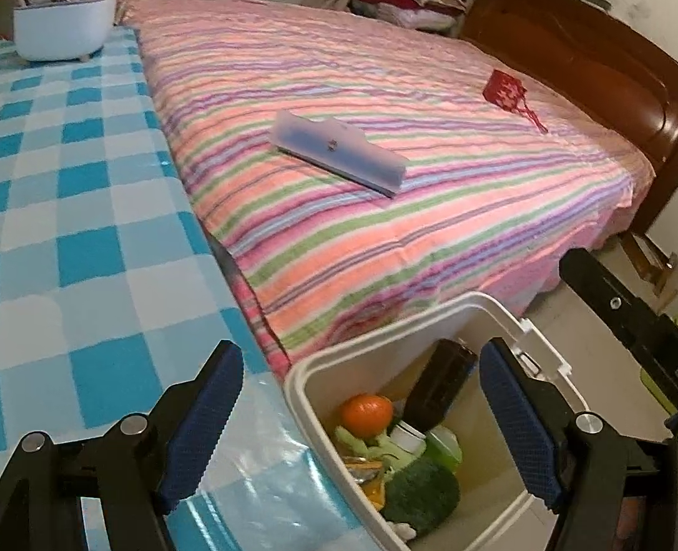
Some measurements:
What's the camera depth reading for the surface at (374, 333)? Roughly is fine.
Answer:
Approximately 272 mm.
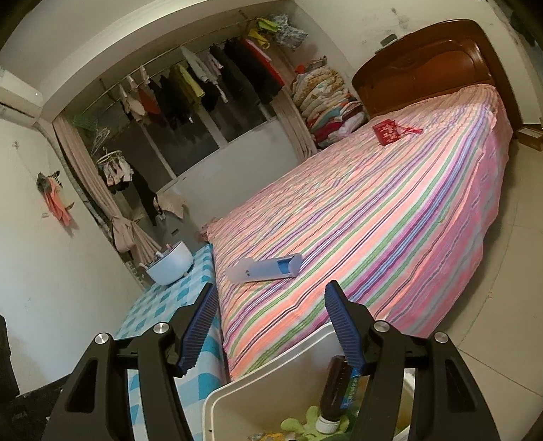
What's the camera depth reading for the surface at (257, 220)? Roughly is fine.
Answer:
Approximately 887 mm.
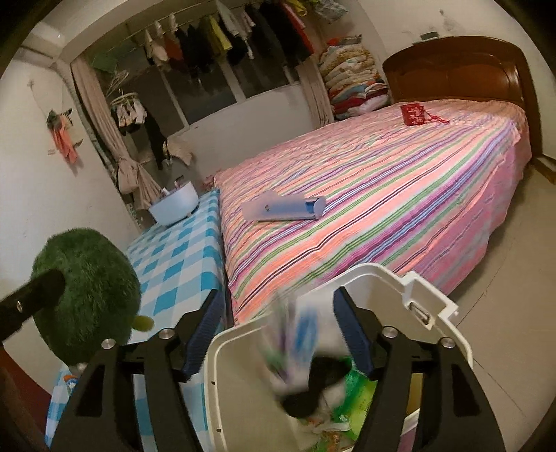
What's the camera depth reading for the surface at (276, 99)? Roughly is fine.
Answer:
Approximately 2436 mm.
